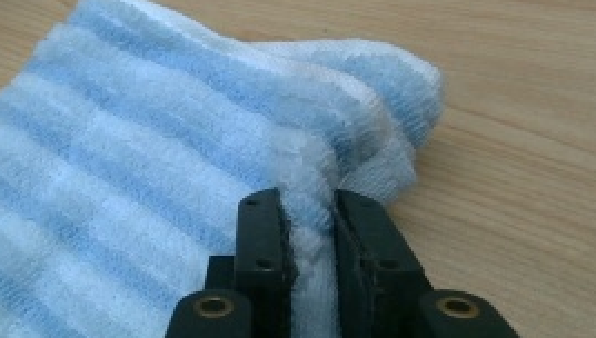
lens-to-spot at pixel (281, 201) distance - 9.1 cm
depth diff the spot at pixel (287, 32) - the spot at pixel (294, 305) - 8.6 cm
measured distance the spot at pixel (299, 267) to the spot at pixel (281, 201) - 1.4 cm
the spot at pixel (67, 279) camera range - 8.8 cm
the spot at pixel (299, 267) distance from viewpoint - 8.3 cm
